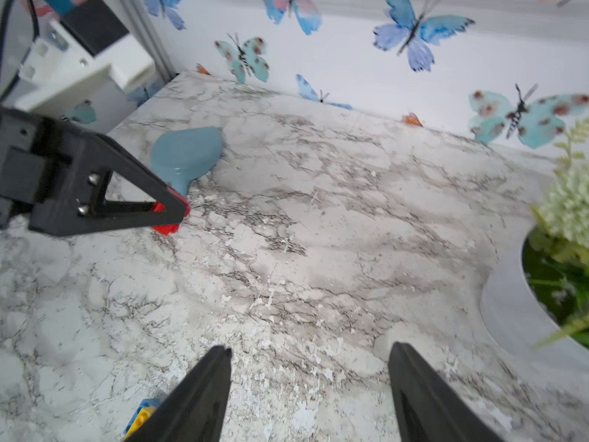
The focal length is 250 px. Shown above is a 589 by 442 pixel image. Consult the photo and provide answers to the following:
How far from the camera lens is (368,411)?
10.46 inches

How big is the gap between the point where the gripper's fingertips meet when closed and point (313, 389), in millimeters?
228

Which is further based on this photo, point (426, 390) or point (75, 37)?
point (75, 37)

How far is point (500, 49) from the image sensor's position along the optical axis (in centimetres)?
33.5

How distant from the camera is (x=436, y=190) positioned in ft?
1.302

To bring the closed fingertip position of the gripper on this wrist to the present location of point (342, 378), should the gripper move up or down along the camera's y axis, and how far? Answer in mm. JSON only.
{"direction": "down", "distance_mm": 119}

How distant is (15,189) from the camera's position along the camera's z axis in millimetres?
133

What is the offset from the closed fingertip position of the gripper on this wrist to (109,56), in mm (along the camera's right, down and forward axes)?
(-121, -147, 64)

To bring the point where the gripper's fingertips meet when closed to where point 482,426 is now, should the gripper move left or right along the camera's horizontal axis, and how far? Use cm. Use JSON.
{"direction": "right", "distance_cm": 4.2}

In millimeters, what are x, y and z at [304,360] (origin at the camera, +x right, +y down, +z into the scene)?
(13, 156, 298)

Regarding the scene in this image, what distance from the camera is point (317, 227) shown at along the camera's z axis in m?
0.389

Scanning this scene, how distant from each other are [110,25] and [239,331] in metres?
0.302

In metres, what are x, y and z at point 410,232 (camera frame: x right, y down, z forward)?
(0.174, 0.016, 0.365)

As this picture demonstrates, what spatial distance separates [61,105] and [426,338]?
0.387 m

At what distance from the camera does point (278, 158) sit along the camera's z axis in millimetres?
476

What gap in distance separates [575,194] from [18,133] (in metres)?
0.364

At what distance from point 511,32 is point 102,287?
2.189 feet

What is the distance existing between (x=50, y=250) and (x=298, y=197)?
42.3 centimetres

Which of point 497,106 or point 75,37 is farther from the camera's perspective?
point 497,106

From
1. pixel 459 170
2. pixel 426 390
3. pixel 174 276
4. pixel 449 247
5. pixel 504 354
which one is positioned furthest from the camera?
pixel 459 170

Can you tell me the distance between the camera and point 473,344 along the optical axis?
285 millimetres

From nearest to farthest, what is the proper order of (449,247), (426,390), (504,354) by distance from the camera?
(426,390) → (504,354) → (449,247)

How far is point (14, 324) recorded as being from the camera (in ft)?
1.208

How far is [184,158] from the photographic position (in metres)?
0.470

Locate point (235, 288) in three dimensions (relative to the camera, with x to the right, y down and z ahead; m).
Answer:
(-0.083, 0.089, 0.355)

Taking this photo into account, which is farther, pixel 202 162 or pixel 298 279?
pixel 202 162

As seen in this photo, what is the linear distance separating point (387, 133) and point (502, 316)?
1.114 feet
